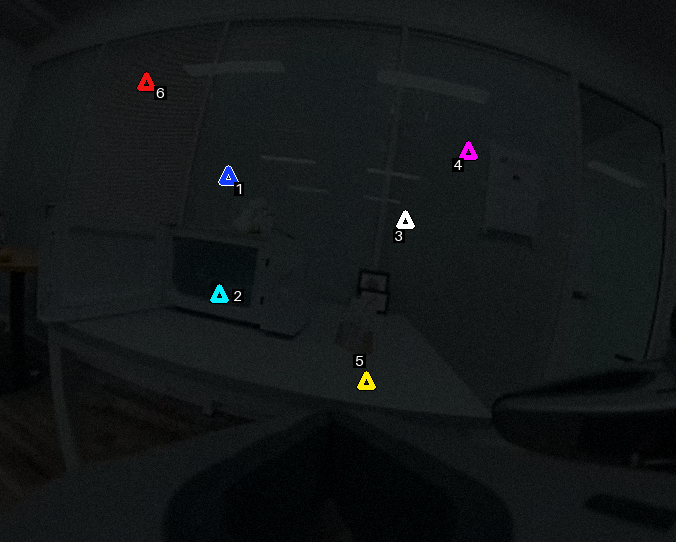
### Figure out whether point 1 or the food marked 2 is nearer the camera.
Looking at the food marked 2 and point 1, the camera sits closer to the food marked 2.

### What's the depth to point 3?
The depth at point 3 is 1.42 m.

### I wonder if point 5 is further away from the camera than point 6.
No.

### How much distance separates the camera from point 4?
Point 4 lies at roughly 1.40 m from the camera.

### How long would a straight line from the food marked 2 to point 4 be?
The distance of the food marked 2 from point 4 is about 1.39 m.

